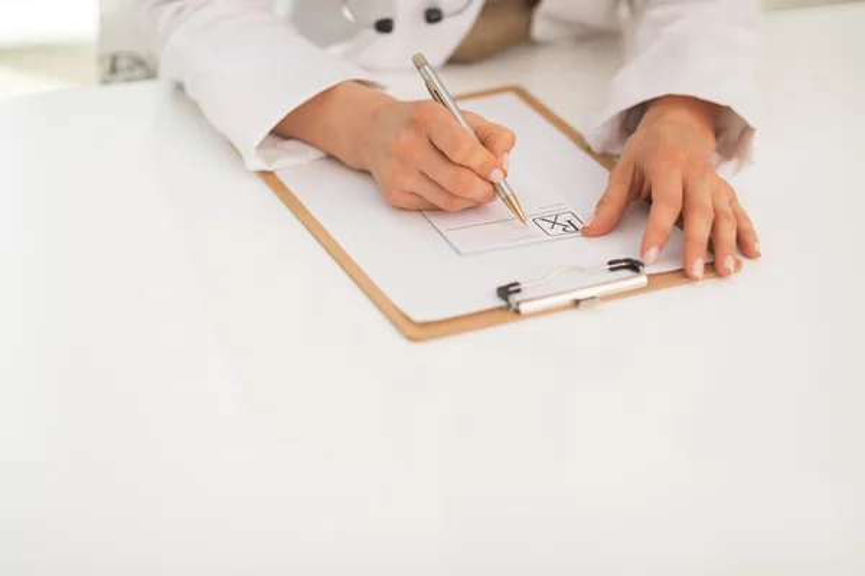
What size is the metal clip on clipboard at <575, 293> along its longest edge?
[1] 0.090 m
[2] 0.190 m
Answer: 1
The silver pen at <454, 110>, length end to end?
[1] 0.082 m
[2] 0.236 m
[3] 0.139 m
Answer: 3
